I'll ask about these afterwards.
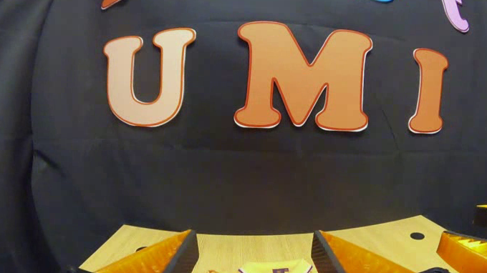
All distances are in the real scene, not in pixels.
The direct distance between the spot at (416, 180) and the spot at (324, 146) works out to 425 millimeters.
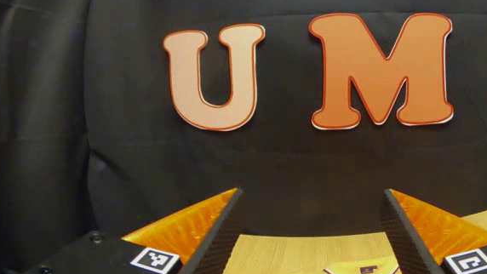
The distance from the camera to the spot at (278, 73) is 363 millimeters.
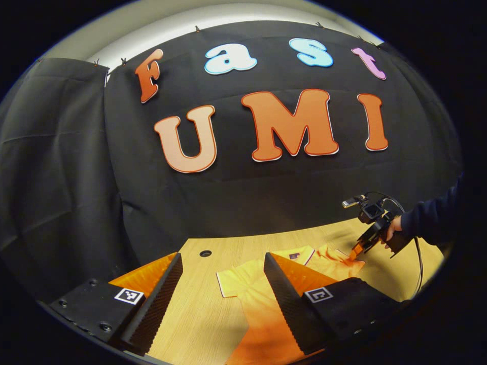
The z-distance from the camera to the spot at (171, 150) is 374 millimeters.
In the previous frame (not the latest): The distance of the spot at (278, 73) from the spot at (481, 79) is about 308 millimeters.
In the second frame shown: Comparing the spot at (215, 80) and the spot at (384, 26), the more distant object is the spot at (215, 80).
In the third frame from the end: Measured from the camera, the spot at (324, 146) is 622 millimeters away.
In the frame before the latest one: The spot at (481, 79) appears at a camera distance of 276 millimeters.
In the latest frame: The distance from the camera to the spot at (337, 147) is 336 millimeters.
